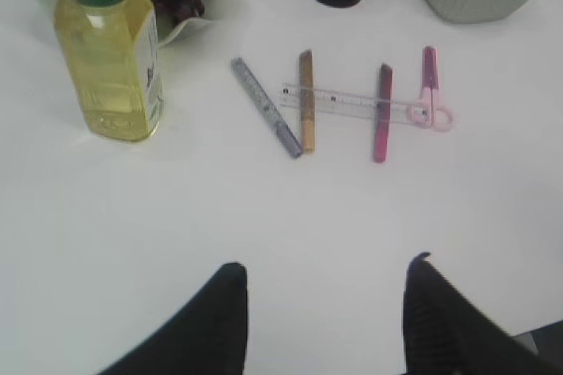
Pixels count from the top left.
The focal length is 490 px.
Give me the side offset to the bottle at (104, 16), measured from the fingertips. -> left: 14.9 centimeters
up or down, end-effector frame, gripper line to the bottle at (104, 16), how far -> up: 4.9 centimeters
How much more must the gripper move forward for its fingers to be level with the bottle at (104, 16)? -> 24.7 centimeters
